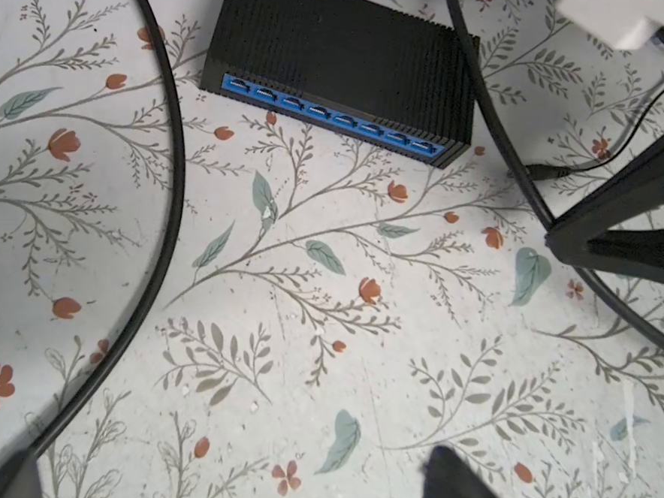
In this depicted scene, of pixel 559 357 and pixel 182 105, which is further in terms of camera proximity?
pixel 559 357

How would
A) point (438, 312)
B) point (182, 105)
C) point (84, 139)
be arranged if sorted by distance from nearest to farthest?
point (84, 139)
point (182, 105)
point (438, 312)

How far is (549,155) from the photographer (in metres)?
0.320

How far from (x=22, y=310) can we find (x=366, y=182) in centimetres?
17.9

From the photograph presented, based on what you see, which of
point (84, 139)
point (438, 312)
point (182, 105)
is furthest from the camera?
point (438, 312)

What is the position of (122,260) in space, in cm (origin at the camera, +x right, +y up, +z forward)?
(-9.8, -0.5, 22.4)

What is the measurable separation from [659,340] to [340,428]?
173 millimetres

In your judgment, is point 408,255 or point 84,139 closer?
point 84,139

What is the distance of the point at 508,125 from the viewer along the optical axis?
31.6 cm

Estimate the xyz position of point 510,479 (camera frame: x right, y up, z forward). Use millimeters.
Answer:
(77, -97, 267)

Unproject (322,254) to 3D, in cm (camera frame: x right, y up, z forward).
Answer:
(-0.7, -0.2, 26.0)

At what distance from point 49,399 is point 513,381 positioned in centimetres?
21.7

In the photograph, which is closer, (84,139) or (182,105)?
(84,139)

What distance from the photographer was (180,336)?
0.227m

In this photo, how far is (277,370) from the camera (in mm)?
239

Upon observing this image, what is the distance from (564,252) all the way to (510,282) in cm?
3.5

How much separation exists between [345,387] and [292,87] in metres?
0.136

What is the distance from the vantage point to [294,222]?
25.8 centimetres

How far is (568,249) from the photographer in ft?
0.860

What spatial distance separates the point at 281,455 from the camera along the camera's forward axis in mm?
232

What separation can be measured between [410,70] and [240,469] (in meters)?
0.198

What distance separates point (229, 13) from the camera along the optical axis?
24.2cm

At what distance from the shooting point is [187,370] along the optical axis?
22.5 centimetres
